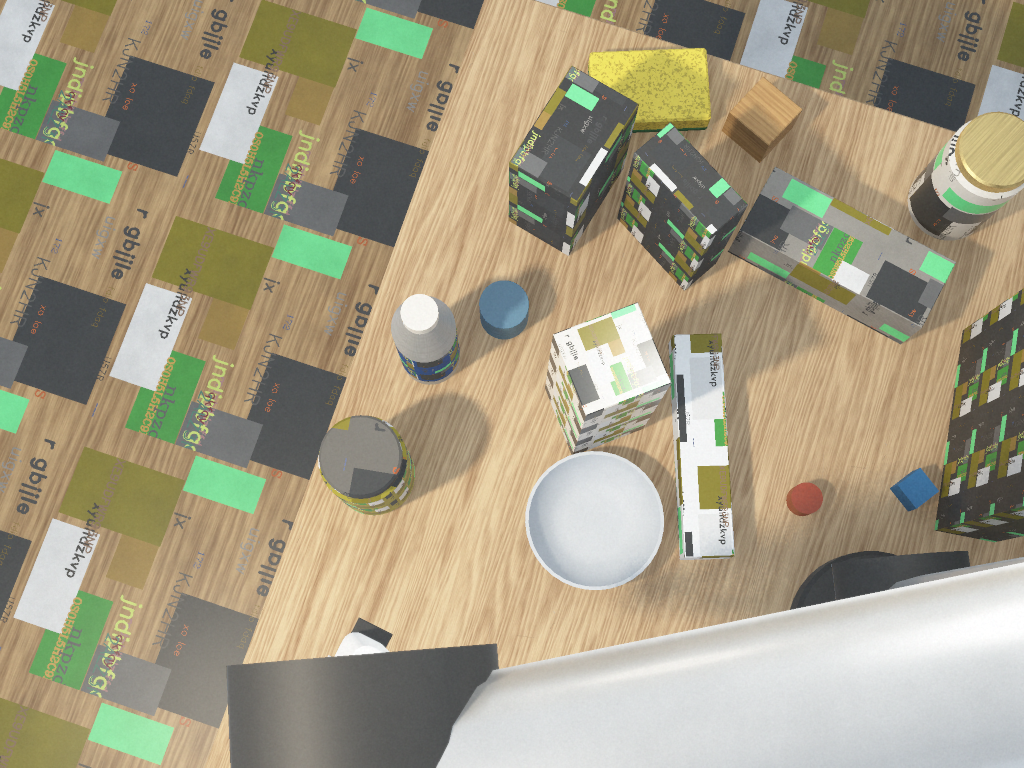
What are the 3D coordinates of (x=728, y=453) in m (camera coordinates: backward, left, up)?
(-1.207, -0.190, -0.061)

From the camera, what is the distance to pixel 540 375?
125.7 centimetres

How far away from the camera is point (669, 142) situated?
111.5 centimetres

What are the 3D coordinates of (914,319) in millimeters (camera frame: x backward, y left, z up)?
(-1198, -350, 56)

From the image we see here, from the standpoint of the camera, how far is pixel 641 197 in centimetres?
118.0

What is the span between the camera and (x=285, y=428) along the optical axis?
201.3 centimetres

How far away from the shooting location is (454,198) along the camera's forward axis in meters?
1.288

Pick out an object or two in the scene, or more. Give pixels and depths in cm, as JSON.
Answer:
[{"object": "box", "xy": [605, 378], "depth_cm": 103.1}]

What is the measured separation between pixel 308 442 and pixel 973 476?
109.7cm

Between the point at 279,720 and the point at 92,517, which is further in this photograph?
the point at 92,517

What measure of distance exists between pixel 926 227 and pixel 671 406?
0.945 feet

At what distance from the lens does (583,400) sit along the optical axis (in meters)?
1.028

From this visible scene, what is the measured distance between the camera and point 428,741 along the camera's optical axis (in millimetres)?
495

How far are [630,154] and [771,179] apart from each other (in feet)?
0.475

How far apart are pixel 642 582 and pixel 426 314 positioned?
32.2cm

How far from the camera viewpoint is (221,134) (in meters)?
2.097

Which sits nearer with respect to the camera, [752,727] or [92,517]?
[752,727]

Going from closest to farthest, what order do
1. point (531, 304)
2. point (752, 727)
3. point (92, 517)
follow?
point (752, 727) < point (531, 304) < point (92, 517)
